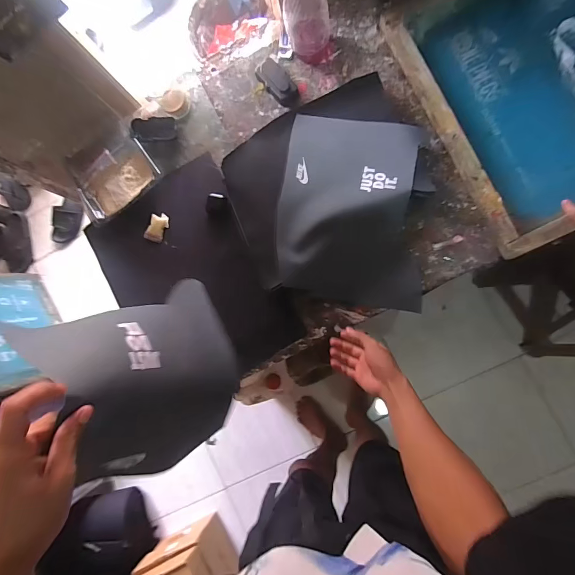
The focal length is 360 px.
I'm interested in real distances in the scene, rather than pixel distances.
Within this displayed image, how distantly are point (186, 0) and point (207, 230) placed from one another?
4.455 feet

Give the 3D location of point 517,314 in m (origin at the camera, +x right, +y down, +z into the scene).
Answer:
(0.744, 0.089, 1.160)

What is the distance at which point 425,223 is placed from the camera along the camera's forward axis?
28.34 inches

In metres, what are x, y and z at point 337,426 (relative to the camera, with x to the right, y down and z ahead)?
(0.176, 0.488, 1.252)

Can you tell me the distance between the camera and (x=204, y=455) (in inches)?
52.07

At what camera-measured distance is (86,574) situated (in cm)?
114.8

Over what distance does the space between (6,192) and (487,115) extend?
167.7 cm

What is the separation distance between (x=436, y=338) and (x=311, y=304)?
67.2 centimetres

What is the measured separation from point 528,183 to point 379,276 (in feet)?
1.120

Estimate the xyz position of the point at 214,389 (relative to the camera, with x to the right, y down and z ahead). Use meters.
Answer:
(-0.121, 0.169, 0.591)

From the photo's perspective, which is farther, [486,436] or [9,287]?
[9,287]

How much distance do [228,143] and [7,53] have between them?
389mm

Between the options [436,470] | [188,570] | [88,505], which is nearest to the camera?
[436,470]

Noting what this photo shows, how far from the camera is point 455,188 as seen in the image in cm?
70.8

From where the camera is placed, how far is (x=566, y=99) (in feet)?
2.248

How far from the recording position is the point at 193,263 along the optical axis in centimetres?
78.6

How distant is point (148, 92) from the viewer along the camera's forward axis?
5.400 feet

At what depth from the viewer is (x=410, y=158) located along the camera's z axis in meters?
0.683

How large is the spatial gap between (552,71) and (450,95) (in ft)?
0.631

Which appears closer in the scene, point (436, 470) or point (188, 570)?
point (436, 470)

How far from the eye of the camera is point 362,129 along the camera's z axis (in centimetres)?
71.2

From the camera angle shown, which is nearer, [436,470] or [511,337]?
[436,470]

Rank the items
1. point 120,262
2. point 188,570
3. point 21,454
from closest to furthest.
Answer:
point 21,454 → point 120,262 → point 188,570
